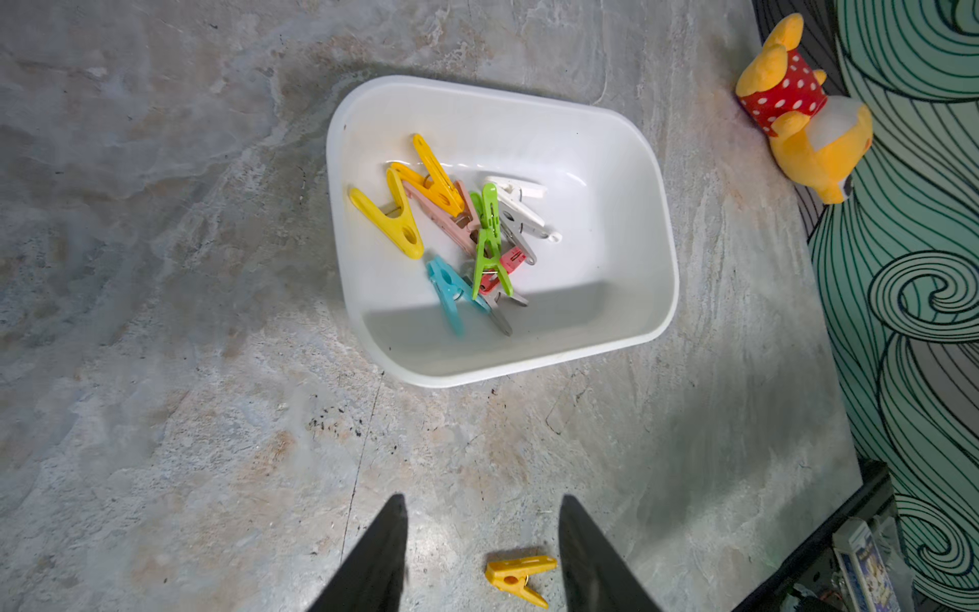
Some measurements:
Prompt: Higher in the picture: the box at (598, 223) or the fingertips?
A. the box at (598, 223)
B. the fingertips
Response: A.

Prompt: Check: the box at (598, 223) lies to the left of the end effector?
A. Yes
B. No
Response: B.

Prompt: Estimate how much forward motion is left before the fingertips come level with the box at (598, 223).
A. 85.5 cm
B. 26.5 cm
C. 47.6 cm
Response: B.

